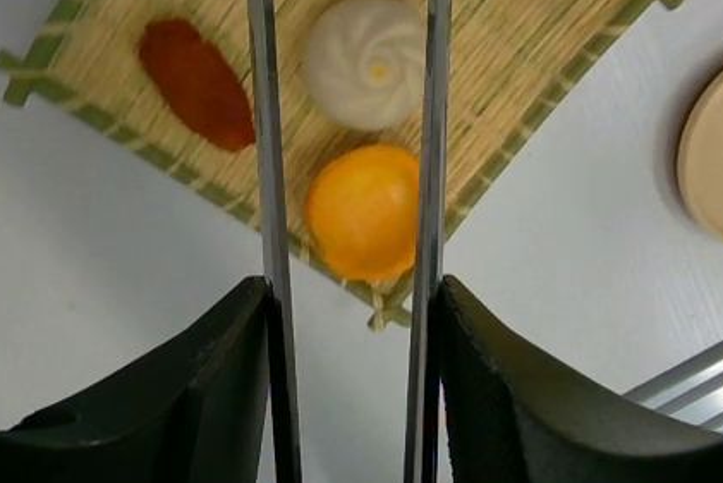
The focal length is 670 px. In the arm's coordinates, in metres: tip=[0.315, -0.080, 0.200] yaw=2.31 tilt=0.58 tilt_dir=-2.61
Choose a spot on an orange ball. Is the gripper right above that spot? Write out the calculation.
Orange ball: pixel (363, 212)
Going straight down, the gripper lands at: (302, 134)
Offset right in the image ~ 0.026 m
Offset up in the image ~ -0.031 m
Image right, in the arm's axes = (cos(yaw), sin(yaw)) = (cos(2.31), sin(2.31)) = (-0.674, 0.739)
Image up, in the arm's axes = (-sin(yaw), cos(yaw)) = (-0.739, -0.674)
Move = offset right * image right + offset up * image up = 0.026 * (-0.674, 0.739) + (-0.031) * (-0.739, -0.674) = (0.005, 0.040) m
Goal = tip + move = (0.315, -0.080) + (0.005, 0.040) = (0.320, -0.040) m
Distance to move = sqrt(0.005**2 + 0.040**2) = 0.040 m
Lined up (within 0.02 m)? 0.040 >= 0.02, so no
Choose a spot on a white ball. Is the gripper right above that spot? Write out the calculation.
White ball: pixel (368, 61)
Going straight down, the gripper lands at: (302, 134)
Offset right in the image ~ 0.027 m
Offset up in the image ~ 0.037 m
Image right, in the arm's axes = (cos(yaw), sin(yaw)) = (cos(2.31), sin(2.31)) = (-0.674, 0.739)
Image up, in the arm's axes = (-sin(yaw), cos(yaw)) = (-0.739, -0.674)
Move = offset right * image right + offset up * image up = 0.027 * (-0.674, 0.739) + 0.037 * (-0.739, -0.674) = (-0.046, -0.005) m
Goal = tip + move = (0.315, -0.080) + (-0.046, -0.005) = (0.269, -0.085) m
Distance to move = sqrt((-0.046)**2 + (-0.005)**2) = 0.046 m
Lined up (within 0.02 m)? 0.046 >= 0.02, so no
